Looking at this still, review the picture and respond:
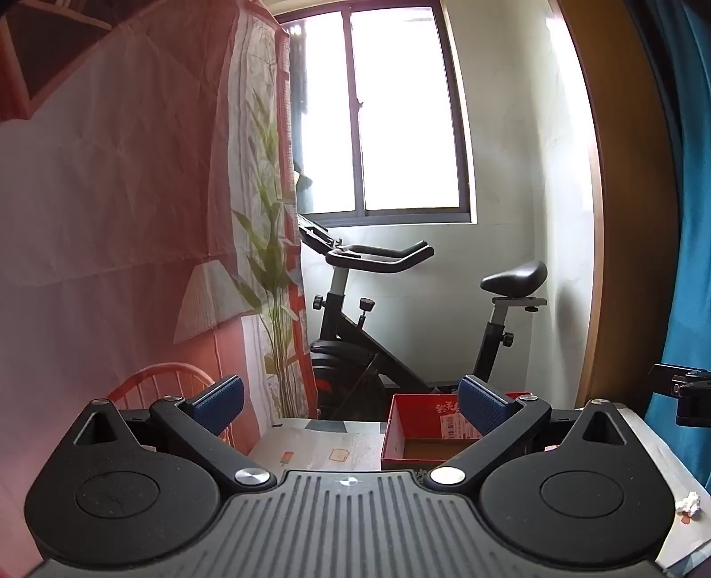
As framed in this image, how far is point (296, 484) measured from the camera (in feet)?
0.186

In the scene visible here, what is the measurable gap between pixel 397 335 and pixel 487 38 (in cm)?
148.6

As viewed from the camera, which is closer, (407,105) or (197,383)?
(197,383)

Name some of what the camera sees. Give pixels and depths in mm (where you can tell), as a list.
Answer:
- tabletop (337, 444): 724 mm
- small soft wad (688, 504)

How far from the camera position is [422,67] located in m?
1.326

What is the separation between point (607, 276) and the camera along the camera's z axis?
0.687 metres

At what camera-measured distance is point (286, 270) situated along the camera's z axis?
93.6cm

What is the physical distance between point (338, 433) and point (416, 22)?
1.883 metres

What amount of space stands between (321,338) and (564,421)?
1.167m

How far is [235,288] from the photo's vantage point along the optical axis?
66.1 centimetres

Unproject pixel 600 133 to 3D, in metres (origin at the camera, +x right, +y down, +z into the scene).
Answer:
(0.659, -0.439, 0.607)

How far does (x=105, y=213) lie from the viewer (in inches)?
12.94

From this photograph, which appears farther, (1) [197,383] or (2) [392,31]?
(2) [392,31]

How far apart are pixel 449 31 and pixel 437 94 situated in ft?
1.190

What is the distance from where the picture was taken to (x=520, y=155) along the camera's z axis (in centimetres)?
120.1

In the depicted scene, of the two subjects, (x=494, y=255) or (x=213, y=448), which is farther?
(x=494, y=255)

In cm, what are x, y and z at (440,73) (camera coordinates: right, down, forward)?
(44.0, -111.6, 131.6)

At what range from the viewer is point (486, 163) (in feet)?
4.094
